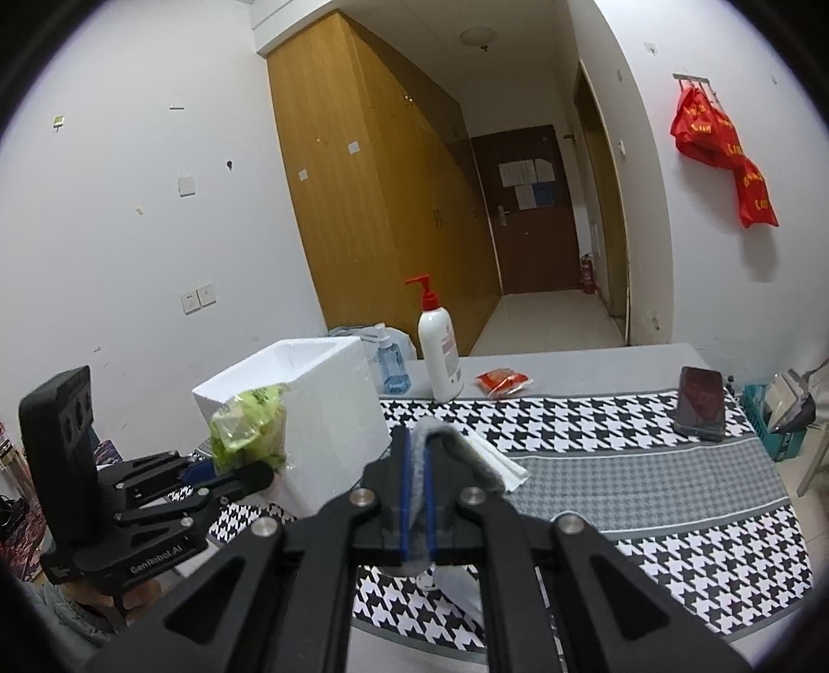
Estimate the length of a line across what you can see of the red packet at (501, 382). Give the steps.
Real size ≈ 7.9 cm
Edges: (479, 389), (526, 375)
Apparent size = sqrt((526 - 479)^2 + (389 - 375)^2) = 49 px
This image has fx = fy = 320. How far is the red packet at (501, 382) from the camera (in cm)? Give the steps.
Distance = focal length * real size / apparent size = 320 * 7.9 / 49 = 51.6 cm
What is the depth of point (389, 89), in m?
1.49
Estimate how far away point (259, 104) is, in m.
1.28
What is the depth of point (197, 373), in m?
1.13
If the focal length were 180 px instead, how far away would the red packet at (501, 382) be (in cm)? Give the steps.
Distance = focal length * real size / apparent size = 180 * 7.9 / 49 = 29.0 cm
